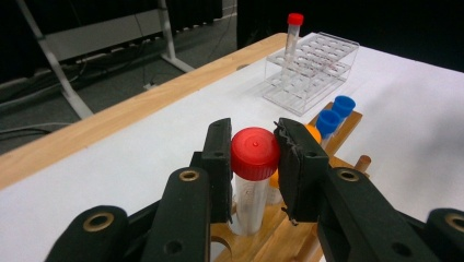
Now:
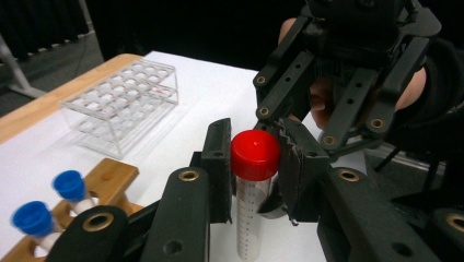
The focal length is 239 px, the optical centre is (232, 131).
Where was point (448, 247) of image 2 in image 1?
on the gripper
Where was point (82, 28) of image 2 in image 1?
[218, 13]
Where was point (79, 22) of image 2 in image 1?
[217, 7]
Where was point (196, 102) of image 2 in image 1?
[364, 83]
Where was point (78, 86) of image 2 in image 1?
[248, 54]
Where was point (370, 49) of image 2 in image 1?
out of view
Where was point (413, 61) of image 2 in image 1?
out of view
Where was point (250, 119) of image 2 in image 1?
[427, 109]
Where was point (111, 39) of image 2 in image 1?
[248, 23]
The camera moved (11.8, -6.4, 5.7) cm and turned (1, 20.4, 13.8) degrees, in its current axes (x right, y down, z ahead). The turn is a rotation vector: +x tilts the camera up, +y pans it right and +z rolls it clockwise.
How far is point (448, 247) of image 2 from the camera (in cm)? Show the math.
Match in image 1: it moves with the camera, so can't triangulate
Estimated depth ≈ 5.4 cm
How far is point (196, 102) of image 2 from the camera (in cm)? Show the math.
Match in image 1: (364, 83)
Lens distortion: small
With the camera's turn undone = (364, 83) rotated by (-1, -20.4, -13.8) degrees = (256, 75)
Parallax in x = 256 - 196 = 60 px
Pixels from centre = 256 - 232 = 24 px
Depth = (focal length * move right - pixels from centre * move ahead) / parallax = (239 * 11.8 - 24 * 5.7) / 60 = (2820.2 - 136.8) / 60 = 2683.4 / 60 = 44.7 cm
